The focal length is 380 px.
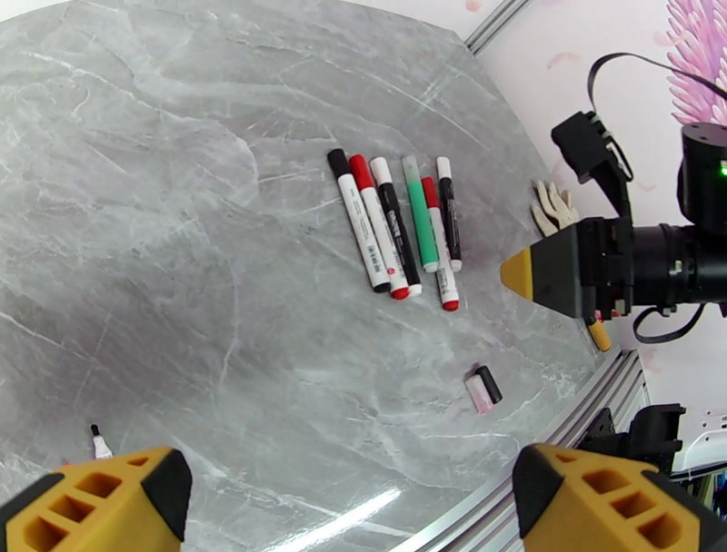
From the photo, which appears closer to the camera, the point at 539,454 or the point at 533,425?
the point at 539,454

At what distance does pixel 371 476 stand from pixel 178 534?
221 mm

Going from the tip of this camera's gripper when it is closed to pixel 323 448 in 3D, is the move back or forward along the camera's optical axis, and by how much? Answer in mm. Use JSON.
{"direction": "forward", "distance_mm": 172}

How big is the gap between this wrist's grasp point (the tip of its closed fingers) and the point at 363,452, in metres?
0.201

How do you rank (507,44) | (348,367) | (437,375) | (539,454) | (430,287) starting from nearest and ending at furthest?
(539,454) < (348,367) < (437,375) < (430,287) < (507,44)

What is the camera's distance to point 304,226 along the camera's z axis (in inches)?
12.62

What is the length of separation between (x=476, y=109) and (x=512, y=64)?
9.57 inches

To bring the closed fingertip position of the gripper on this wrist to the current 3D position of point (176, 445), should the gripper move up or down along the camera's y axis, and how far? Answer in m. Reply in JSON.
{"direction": "down", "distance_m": 0.057}

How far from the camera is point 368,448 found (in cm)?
27.8

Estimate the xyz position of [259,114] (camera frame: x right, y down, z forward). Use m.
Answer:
(-0.094, -0.168, 0.339)

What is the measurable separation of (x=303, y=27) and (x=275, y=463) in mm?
512

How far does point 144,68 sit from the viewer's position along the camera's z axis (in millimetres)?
294

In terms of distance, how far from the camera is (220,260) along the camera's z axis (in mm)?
275

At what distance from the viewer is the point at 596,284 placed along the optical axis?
0.210m

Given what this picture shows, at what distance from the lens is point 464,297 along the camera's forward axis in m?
0.380

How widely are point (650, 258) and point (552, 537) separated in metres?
0.212

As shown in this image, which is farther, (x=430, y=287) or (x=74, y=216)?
(x=430, y=287)

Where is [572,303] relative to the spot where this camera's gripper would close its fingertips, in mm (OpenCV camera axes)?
(138, -37, 125)

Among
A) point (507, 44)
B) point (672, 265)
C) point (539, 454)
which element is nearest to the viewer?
point (539, 454)

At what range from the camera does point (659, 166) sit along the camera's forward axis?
468 mm

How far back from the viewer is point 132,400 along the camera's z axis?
0.695ft

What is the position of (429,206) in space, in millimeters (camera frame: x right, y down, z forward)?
(76, -82, 383)

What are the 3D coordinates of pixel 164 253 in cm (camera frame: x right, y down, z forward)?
(-14.1, -2.4, 25.6)

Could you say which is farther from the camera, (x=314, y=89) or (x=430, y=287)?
(x=314, y=89)

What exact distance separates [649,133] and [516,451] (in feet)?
1.894

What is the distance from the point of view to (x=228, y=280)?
27.3 cm

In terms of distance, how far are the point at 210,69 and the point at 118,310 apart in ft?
0.875
